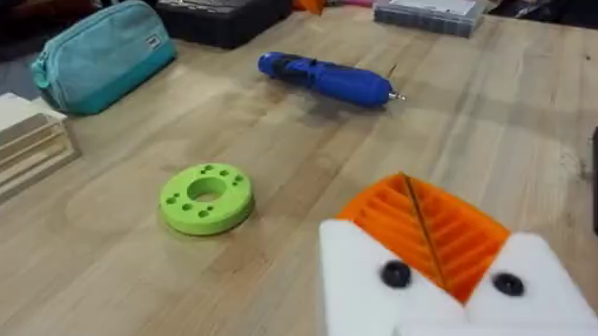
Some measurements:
How long is the screwdriver at pixel (x=355, y=86) physically in m? Leave out the unit.
0.216
Is the bright green disc at pixel (x=206, y=194)'s width under 0.04 m? (Y/N)
N
Before I do anything, I need to know how wide the screwdriver at pixel (x=355, y=86) is. (Unit: m) Leave out the unit.
0.041
